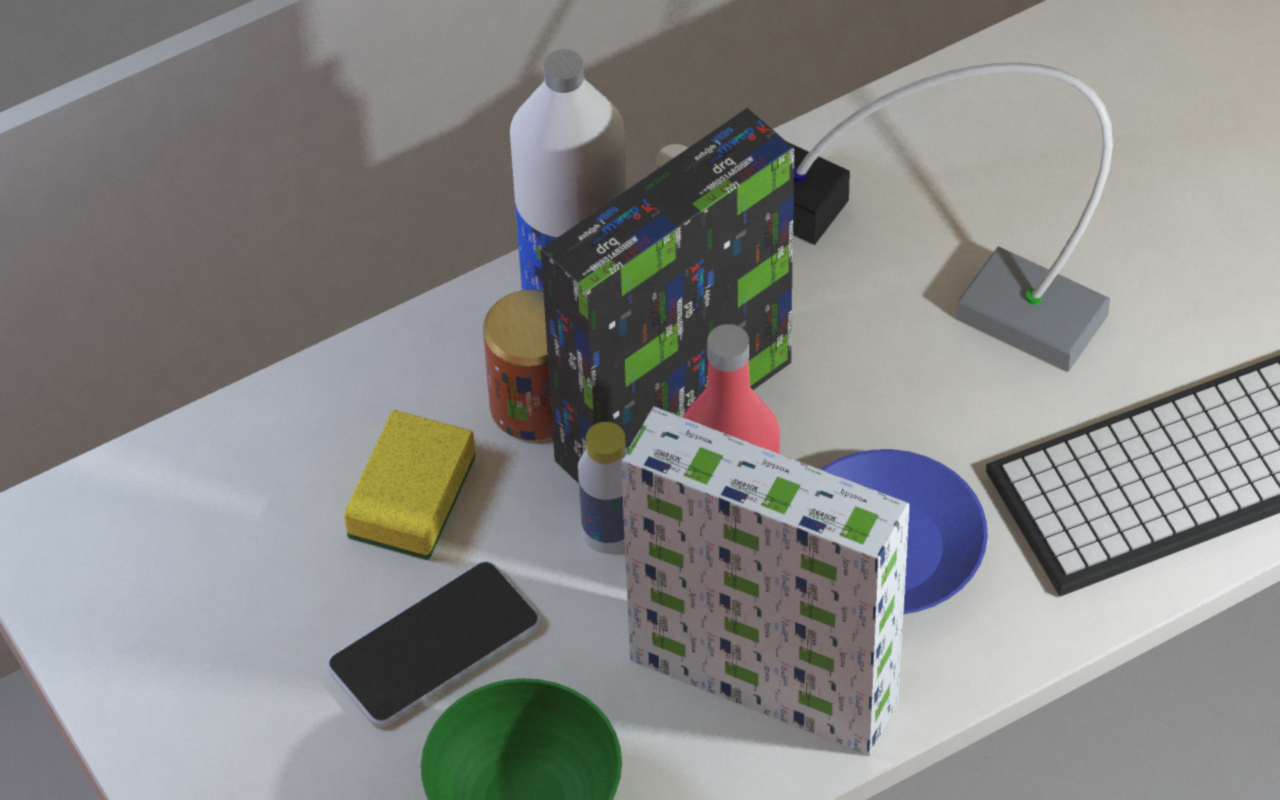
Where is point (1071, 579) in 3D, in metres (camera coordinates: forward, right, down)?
(3.177, 0.333, 0.138)

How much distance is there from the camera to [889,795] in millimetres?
3799

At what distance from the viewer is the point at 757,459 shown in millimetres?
2941

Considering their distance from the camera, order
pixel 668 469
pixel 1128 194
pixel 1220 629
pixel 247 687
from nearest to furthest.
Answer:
pixel 668 469, pixel 247 687, pixel 1128 194, pixel 1220 629

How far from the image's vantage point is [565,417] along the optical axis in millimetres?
3199

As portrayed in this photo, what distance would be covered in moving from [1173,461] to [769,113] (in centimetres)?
78.7

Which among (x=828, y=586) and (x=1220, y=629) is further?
(x=1220, y=629)

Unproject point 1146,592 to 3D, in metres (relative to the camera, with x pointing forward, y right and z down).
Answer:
(3.185, 0.391, 0.149)

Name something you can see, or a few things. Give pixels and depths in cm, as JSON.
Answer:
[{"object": "phone", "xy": [433, 643], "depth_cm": 316.2}, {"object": "bottle", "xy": [602, 488], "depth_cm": 314.6}]

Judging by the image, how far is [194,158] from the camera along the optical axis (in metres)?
3.49

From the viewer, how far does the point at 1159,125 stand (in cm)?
346.0

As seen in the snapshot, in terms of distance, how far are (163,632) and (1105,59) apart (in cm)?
95.2

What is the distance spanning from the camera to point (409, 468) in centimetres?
322.8

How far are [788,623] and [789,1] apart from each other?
93.4 centimetres

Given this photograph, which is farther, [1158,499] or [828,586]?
[1158,499]

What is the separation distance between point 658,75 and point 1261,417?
0.75 m

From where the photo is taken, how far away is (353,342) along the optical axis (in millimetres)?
3344

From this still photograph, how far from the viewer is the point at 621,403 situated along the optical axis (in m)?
3.17
